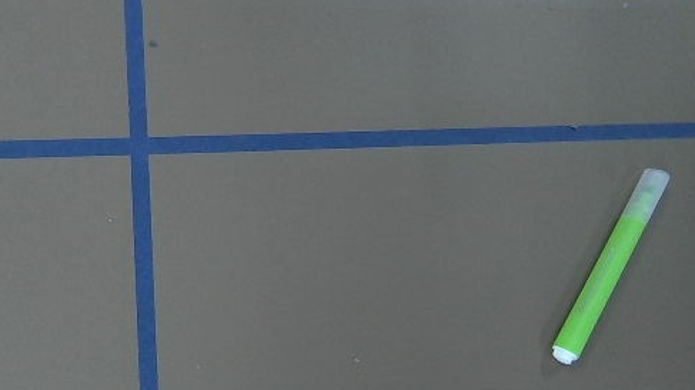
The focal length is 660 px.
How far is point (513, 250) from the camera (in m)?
0.41
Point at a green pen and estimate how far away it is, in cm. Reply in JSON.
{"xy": [570, 343], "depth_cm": 38.2}
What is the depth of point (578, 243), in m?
0.41
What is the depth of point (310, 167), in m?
0.39
